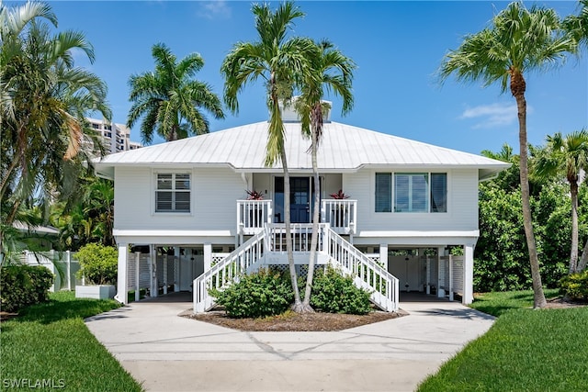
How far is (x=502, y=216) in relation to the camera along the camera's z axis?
22.0m

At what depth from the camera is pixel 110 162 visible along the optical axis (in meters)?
18.0

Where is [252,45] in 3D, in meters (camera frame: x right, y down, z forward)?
(-1.03, -3.70, 13.66)

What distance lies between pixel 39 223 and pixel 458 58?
41.9ft

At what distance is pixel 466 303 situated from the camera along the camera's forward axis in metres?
18.2

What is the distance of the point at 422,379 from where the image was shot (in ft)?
26.1

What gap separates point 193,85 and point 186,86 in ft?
1.38

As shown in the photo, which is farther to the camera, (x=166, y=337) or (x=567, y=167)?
(x=567, y=167)

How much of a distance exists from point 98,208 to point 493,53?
21.3m

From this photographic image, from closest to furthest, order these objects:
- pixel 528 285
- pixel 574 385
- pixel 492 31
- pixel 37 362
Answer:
pixel 574 385 → pixel 37 362 → pixel 492 31 → pixel 528 285

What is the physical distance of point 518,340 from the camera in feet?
31.6

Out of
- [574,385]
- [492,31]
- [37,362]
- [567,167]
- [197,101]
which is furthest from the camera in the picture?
[197,101]

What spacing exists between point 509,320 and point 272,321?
5.37 m

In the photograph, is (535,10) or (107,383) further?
(535,10)

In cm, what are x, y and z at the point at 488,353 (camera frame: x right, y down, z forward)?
(309, 251, 884)

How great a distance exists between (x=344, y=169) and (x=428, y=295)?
7831mm

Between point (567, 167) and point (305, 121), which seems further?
point (567, 167)

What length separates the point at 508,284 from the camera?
21969mm

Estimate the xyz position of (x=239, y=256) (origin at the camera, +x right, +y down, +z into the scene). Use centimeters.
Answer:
(-154, 170, 1562)

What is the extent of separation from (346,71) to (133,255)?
33.0 feet

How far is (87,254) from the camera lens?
19.2m

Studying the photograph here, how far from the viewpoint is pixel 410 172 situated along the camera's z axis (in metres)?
18.7

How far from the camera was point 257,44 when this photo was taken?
45.1 feet
